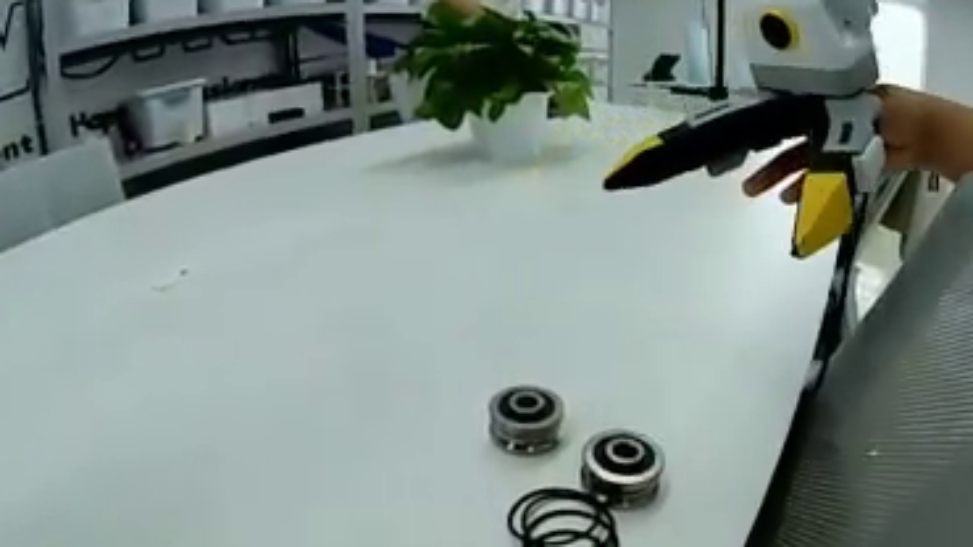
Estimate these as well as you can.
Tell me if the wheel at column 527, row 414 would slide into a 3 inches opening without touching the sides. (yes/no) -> yes
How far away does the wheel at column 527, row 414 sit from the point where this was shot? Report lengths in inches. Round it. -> 12 inches
